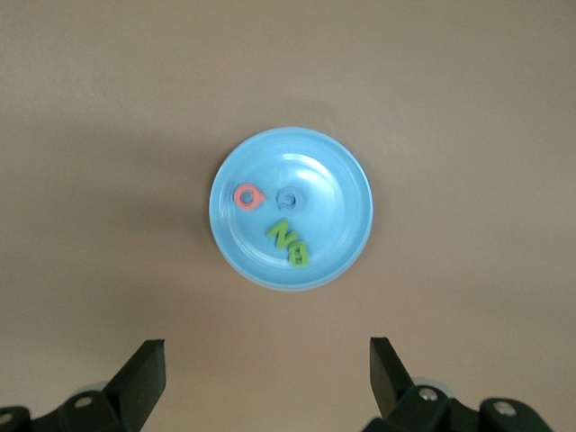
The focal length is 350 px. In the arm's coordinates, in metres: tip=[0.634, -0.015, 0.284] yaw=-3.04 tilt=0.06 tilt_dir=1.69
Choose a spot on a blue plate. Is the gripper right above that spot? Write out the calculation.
Blue plate: pixel (292, 209)
Going straight down, the gripper lands at: (279, 225)
Error right in the picture ≈ 0.017 m
Error up in the picture ≈ 0.020 m
Picture right, in the arm's axes = (cos(yaw), sin(yaw)) = (cos(-3.04), sin(-3.04)) = (-0.995, -0.101)
Picture up, in the arm's axes = (-sin(yaw), cos(yaw)) = (0.101, -0.995)
Move = error right · picture right + error up · picture up = 0.017 · (-0.995, -0.101) + 0.020 · (0.101, -0.995) = (-0.015, -0.022) m
New position = tip + move = (0.634, -0.015) + (-0.015, -0.022) = (0.619, -0.037) m
Distance to move = √((-0.015)² + (-0.022)²) = 0.027 m
Lined up (within 0.02 m)? 0.027 ≥ 0.02, so no
